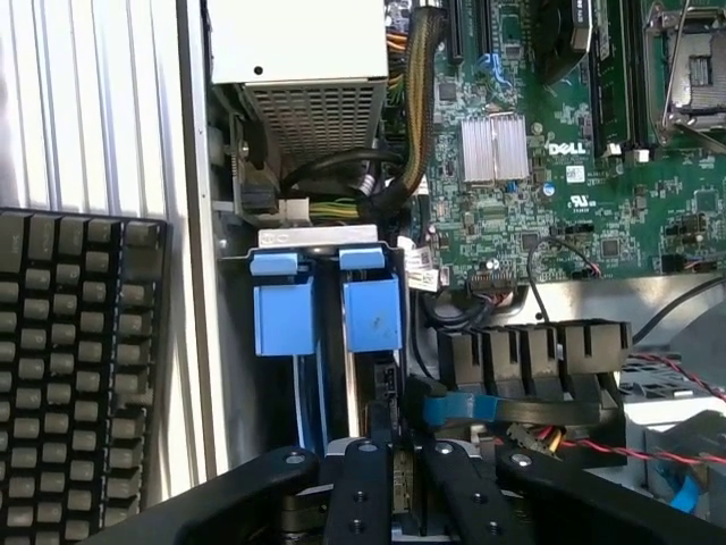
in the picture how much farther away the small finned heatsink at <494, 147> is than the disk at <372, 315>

13.3 cm

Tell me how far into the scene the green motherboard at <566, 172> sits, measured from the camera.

31.4 cm

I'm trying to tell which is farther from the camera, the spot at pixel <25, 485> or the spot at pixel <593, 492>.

The spot at pixel <25, 485>

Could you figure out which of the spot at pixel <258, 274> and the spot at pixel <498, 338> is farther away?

The spot at pixel <498, 338>

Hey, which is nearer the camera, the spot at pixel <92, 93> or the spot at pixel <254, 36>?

The spot at pixel <254, 36>

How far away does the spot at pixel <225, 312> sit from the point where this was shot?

16.0 cm

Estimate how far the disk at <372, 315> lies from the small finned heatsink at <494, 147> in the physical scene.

18.9 cm

